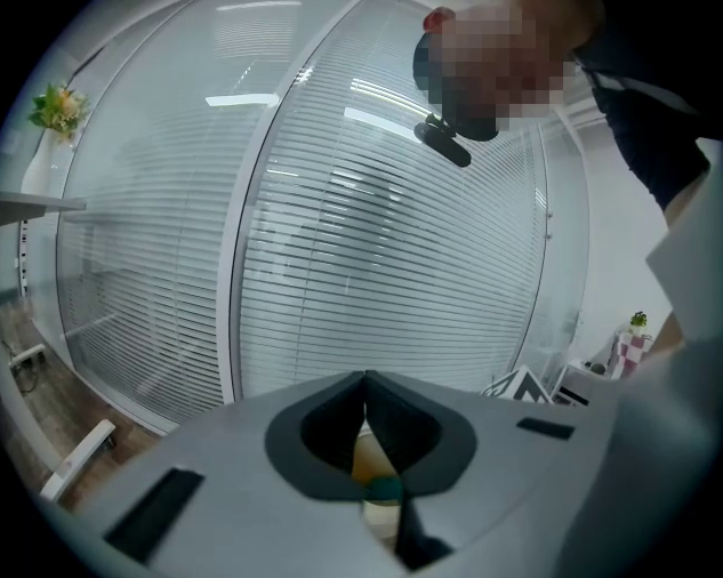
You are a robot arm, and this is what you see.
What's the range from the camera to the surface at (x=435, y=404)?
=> 60 millimetres
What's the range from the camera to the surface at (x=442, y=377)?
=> 479 millimetres
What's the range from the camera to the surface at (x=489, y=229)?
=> 395 millimetres
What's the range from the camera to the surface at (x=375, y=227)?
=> 334 millimetres
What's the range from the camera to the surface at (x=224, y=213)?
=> 255 millimetres
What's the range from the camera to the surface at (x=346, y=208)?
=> 314 millimetres
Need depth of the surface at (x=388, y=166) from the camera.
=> 309 millimetres
